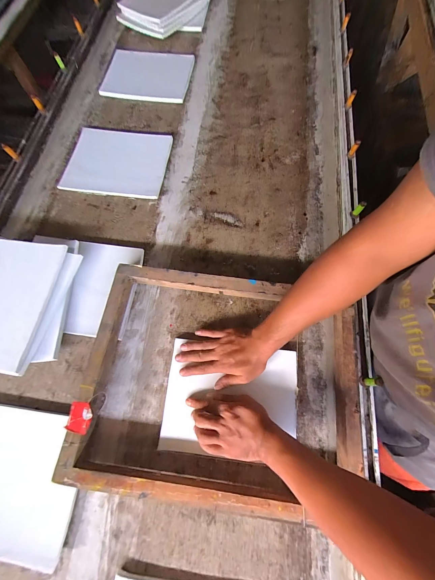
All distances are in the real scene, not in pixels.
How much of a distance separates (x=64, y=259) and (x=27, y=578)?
54.9 centimetres

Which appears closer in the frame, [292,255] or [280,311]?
[280,311]

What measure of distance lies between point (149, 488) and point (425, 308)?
1.558ft

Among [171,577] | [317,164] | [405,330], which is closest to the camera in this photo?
[405,330]

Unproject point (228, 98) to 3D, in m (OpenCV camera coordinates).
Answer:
(0.034, -0.586, 0.741)

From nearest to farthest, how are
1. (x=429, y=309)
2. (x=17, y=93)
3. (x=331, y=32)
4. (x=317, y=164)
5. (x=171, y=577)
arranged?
1. (x=429, y=309)
2. (x=171, y=577)
3. (x=317, y=164)
4. (x=331, y=32)
5. (x=17, y=93)

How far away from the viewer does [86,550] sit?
39.7cm

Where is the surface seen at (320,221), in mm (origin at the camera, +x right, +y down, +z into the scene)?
(257, -173, 606)

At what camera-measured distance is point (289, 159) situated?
66.8cm

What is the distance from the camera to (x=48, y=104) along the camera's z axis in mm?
674

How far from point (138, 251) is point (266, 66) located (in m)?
0.72

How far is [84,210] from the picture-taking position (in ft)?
2.03

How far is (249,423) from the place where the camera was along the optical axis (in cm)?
41.5

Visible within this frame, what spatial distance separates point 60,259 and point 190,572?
0.61 metres

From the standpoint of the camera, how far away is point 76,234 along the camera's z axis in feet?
1.97

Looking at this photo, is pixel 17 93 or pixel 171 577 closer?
pixel 171 577

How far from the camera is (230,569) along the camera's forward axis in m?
0.39

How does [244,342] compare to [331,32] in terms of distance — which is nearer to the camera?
[244,342]

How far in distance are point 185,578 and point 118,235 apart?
66.0 centimetres

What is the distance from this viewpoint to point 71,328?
20.34 inches

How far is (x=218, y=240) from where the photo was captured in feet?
1.94

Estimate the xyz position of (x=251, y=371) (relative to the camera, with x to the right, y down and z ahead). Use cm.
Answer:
(6.4, 15.4, 45.8)

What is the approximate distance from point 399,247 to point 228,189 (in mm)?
449
